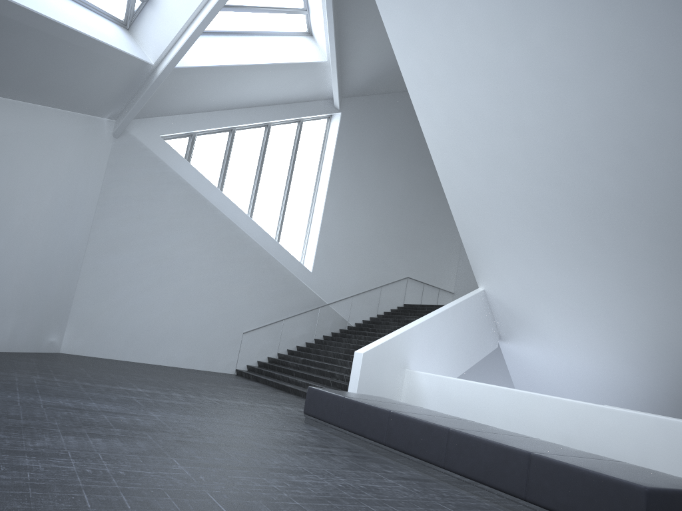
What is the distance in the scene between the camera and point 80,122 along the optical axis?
533 inches

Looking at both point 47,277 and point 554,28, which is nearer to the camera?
point 554,28

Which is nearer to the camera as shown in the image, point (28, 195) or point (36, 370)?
point (36, 370)

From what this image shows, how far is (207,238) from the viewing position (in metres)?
17.2

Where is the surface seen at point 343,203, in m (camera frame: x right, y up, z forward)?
(0.08, 1.88, 21.23)

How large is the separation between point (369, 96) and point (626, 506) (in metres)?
19.3

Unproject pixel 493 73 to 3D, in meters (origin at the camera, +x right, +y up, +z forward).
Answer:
(2.82, 3.36, 10.88)

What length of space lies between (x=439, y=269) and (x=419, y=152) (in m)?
5.05

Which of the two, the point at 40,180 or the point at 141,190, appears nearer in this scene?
the point at 40,180

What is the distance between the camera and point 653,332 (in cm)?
1195

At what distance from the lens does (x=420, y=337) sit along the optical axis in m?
14.1

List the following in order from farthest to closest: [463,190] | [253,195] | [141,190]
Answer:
[253,195]
[141,190]
[463,190]

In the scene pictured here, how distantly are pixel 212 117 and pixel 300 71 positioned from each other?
9.88ft

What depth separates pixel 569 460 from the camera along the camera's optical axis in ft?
17.7

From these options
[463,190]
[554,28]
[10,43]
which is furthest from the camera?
[463,190]

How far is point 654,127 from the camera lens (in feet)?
28.8

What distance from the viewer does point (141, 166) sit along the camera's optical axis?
1577cm

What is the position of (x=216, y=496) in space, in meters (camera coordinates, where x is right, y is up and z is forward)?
(-0.90, -1.73, 4.24)

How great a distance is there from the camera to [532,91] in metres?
10.4

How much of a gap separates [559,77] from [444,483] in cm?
677

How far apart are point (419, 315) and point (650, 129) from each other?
12.9 m

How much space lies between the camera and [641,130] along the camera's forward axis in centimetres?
901

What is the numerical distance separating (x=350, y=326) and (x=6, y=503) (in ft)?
59.2
